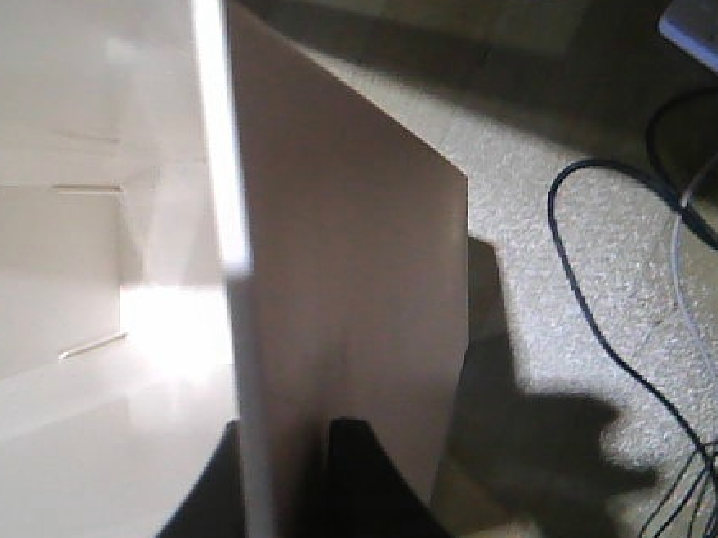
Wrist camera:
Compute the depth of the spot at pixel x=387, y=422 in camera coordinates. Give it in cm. 22.4
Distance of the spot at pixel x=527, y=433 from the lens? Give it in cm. 85.7
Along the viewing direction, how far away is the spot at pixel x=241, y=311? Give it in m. 0.099
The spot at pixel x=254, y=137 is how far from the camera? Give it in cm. 11.9
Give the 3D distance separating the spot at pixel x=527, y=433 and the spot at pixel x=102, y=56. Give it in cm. 73.7
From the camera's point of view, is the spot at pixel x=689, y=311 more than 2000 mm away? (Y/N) N
